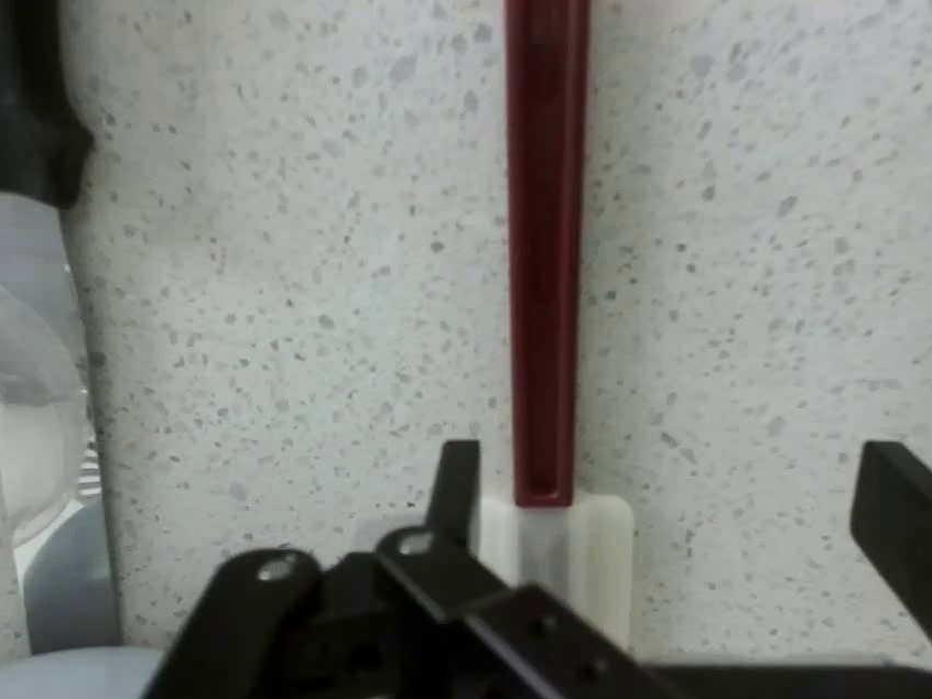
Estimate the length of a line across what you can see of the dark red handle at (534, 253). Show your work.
Physical size ~ 1.6 cm
Edges: (509, 253), (578, 253)
Size in the image = 578 - 509 = 69 px
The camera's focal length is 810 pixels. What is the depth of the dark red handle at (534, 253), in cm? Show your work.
Distance from the camera = focal length * physical size / size in the image = 810 * 1.6 / 69 = 18.8 cm
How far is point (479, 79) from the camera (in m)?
0.188
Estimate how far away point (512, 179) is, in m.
0.181
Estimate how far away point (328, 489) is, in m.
0.226
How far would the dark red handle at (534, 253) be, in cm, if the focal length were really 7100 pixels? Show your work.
Distance from the camera = focal length * physical size / size in the image = 7100 * 1.6 / 69 = 164.6 cm
